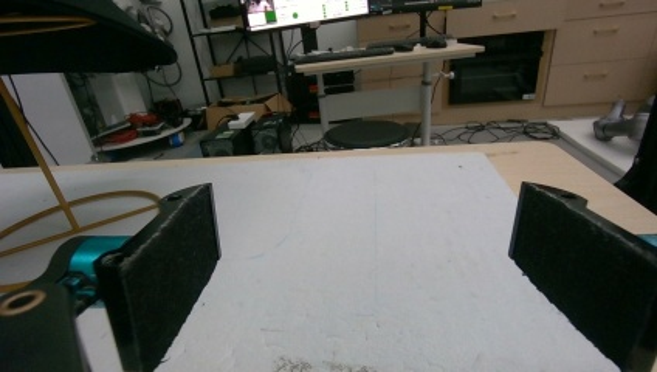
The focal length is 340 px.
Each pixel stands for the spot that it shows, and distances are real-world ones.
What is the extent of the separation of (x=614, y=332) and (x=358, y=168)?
320mm

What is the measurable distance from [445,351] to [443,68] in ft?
8.46

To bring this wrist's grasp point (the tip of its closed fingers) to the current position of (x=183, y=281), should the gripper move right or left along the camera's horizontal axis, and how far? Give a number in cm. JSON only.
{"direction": "left", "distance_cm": 4.3}

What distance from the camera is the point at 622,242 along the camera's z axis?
0.07m

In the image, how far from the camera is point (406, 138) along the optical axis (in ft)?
3.83

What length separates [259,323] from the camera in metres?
0.20

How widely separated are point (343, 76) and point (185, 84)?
160.4 cm

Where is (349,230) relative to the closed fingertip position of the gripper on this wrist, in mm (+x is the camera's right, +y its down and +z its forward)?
(8, 30, 163)

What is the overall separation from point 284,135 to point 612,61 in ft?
7.21

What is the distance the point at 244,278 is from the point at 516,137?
2405mm

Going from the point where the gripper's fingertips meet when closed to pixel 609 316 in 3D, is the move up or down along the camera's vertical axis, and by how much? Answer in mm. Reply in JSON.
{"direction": "down", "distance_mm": 21}

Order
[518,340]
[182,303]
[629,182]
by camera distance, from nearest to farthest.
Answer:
[182,303]
[518,340]
[629,182]

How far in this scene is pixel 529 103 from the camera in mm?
2428

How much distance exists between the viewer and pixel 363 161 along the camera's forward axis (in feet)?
1.31

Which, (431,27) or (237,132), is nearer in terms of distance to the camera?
(237,132)

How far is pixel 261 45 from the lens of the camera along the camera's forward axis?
122.53 inches

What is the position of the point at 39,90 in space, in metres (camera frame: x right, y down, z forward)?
(-1.738, -0.571, 2.012)

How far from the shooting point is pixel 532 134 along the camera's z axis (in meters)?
2.21

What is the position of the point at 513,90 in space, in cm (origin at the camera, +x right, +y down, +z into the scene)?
(135.1, -69.1, 243.9)

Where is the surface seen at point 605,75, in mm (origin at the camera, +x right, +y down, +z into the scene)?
(1849, -737, 2232)

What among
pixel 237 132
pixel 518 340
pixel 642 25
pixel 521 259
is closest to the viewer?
pixel 521 259

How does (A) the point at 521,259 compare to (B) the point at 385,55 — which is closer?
(A) the point at 521,259

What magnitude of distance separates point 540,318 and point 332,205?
7.19 inches

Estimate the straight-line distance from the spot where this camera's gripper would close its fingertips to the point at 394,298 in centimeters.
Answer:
11.5

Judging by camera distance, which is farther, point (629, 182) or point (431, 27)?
point (431, 27)

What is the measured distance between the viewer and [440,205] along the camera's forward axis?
0.30 meters

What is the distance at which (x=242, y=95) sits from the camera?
10.657ft
